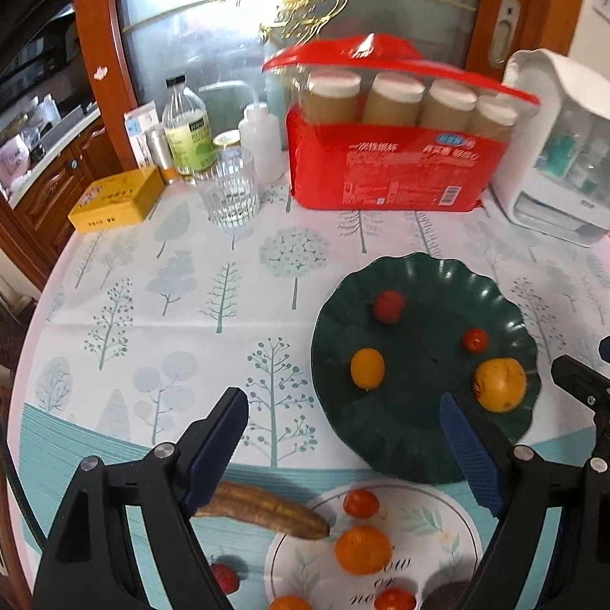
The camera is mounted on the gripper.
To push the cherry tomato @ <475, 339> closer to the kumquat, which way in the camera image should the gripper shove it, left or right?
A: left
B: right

A

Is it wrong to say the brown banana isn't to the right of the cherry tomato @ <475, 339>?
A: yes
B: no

B

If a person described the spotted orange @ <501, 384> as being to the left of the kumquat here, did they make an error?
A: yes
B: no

A

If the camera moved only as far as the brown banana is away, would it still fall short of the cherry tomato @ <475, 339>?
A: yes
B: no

A

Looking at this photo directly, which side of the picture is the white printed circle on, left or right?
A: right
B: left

A

